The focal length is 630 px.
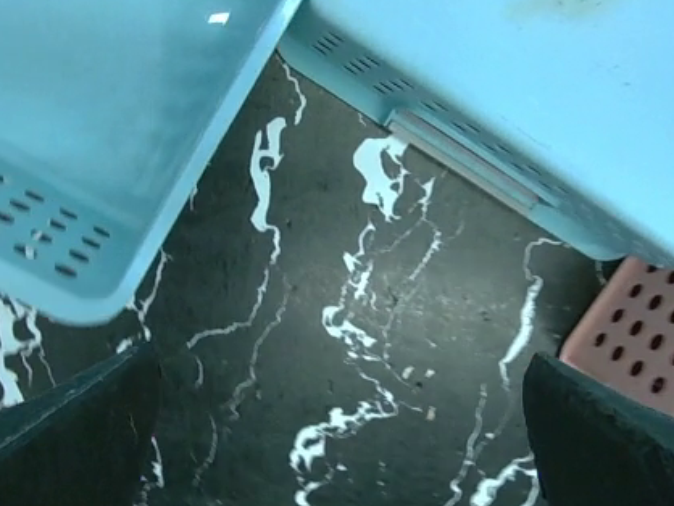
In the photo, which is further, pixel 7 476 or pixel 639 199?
pixel 639 199

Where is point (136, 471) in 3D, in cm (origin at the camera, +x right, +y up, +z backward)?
(-4.2, -4.6, -13.2)

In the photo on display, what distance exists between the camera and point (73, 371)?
12.08 inches

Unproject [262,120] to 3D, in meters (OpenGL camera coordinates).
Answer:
(-0.033, 0.059, -0.284)

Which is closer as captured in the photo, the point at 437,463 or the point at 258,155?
the point at 258,155

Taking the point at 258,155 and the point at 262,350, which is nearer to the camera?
the point at 258,155

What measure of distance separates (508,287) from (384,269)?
0.212 ft

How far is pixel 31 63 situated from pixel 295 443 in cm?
21.7

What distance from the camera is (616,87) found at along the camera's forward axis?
210 mm

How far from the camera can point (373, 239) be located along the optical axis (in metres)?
0.304

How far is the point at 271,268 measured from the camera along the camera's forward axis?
0.303 metres

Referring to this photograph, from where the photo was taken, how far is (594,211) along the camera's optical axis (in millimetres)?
236

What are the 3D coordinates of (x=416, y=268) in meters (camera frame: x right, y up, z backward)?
(0.039, -0.008, -0.310)

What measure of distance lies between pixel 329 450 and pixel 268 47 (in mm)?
216

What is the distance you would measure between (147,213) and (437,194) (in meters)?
0.134

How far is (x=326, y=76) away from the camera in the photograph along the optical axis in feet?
0.891

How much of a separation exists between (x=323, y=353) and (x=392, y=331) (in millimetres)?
37

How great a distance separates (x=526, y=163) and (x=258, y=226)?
12.7cm

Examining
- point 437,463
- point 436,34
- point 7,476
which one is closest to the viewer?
point 7,476

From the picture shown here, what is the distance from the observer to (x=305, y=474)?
33.5 cm

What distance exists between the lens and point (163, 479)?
32.7 centimetres

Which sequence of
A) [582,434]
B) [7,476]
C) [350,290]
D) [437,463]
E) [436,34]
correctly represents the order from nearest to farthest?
1. [7,476]
2. [582,434]
3. [436,34]
4. [350,290]
5. [437,463]

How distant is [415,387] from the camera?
1.073ft
